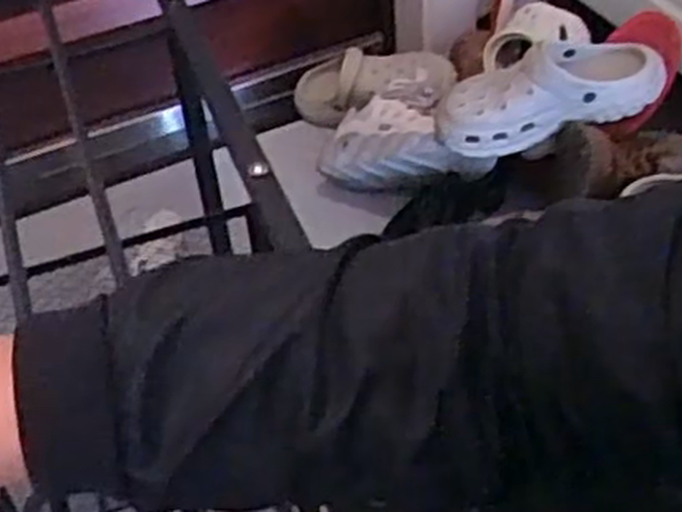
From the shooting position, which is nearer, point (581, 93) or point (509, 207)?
point (581, 93)

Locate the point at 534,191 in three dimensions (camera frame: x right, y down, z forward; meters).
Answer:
(0.252, -0.084, 1.263)

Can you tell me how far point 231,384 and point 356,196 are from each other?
3.334 ft

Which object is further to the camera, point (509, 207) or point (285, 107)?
point (285, 107)

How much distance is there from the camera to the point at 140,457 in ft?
1.079

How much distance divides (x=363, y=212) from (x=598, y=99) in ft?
1.170

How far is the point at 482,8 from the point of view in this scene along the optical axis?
151.9 centimetres

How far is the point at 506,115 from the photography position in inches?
43.39

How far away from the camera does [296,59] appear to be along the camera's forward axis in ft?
4.952

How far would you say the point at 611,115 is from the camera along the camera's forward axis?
3.696 feet

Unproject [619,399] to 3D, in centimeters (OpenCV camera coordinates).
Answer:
(9.3, 4.8, 32.7)

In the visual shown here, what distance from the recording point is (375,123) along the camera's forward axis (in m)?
1.258

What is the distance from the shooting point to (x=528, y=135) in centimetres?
112.7

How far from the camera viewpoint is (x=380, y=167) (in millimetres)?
1226

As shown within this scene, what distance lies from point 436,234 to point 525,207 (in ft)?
3.009

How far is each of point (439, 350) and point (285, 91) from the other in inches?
48.03

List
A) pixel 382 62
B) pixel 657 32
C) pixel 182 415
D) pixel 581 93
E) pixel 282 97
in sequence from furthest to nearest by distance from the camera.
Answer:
1. pixel 282 97
2. pixel 382 62
3. pixel 657 32
4. pixel 581 93
5. pixel 182 415

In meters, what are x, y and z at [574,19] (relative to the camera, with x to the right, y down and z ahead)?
(0.311, -0.314, 1.292)

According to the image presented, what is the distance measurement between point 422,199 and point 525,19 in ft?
0.927

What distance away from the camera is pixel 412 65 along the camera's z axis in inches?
52.83

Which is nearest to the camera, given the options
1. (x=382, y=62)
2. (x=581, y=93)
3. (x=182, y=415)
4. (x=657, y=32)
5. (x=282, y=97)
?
(x=182, y=415)

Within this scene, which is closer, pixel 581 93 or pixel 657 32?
pixel 581 93

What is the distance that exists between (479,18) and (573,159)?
0.399m
